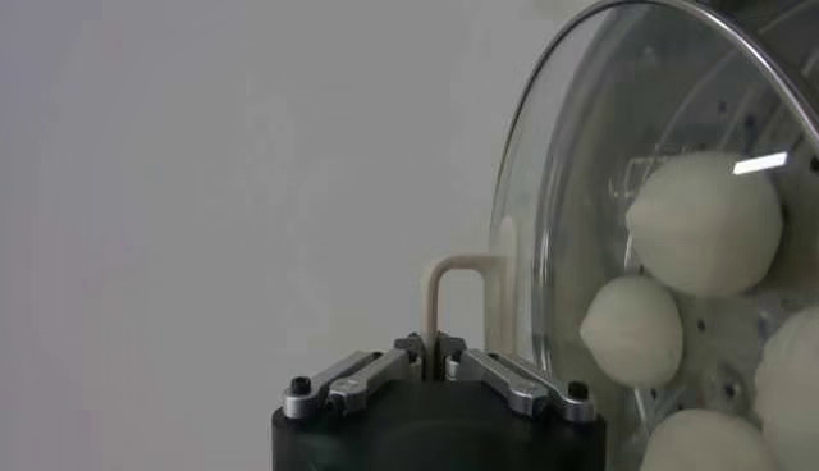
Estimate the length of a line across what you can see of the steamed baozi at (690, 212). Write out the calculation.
Real size ≈ 8.0 cm
Opposite edges: (645, 180), (768, 267)
Size in the image = sqrt((768 - 645)^2 + (267 - 180)^2) = 151 px
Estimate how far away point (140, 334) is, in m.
0.50
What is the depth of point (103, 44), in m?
0.50
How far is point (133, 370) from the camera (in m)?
0.50
